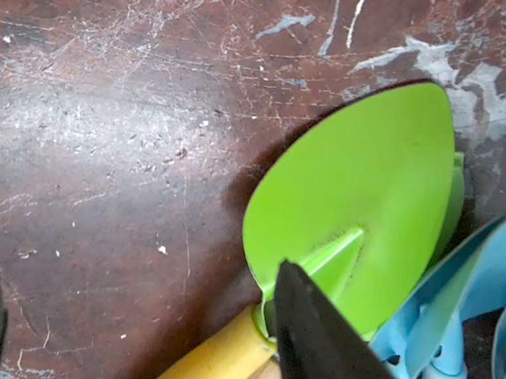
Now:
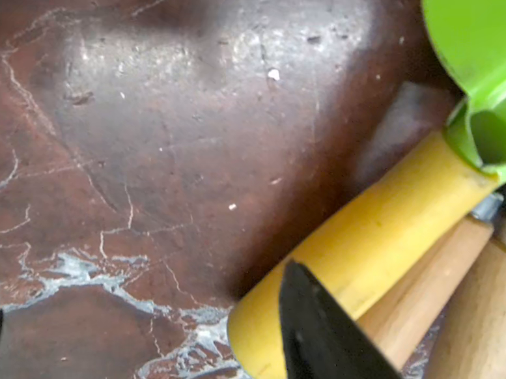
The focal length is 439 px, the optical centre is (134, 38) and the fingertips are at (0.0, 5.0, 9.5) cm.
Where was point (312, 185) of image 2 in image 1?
[180, 325]
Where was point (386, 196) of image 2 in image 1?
[215, 349]
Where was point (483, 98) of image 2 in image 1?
[270, 293]
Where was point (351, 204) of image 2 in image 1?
[201, 345]
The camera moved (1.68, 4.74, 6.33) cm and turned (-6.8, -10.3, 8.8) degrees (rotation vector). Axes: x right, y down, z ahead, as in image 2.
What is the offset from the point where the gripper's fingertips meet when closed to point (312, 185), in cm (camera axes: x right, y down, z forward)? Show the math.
Same point in image 1: (180, 325)
Lens distortion: small, but non-square pixels can throw off triangulation
Depth by eye ≈ 14.5 cm
Right of the camera ≈ 5.9 cm
Down from the camera ≈ 4.6 cm
Offset = (right, down, depth) - fingertips = (5.9, 4.6, 14.5) - (0.0, 5.0, 9.5) = (5.9, -0.4, 5.0) cm
Between the fingers? no
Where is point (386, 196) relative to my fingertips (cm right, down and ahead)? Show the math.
Same point in image 1: (215, 349)
Lens distortion: small, but non-square pixels can throw off triangulation
Depth by eye ≈ 12.5 cm
Right of the camera ≈ 7.2 cm
Down from the camera ≈ 4.2 cm
Offset = (right, down, depth) - fingertips = (7.2, 4.2, 12.5) - (0.0, 5.0, 9.5) = (7.2, -0.8, 3.0) cm
Between the fingers? no
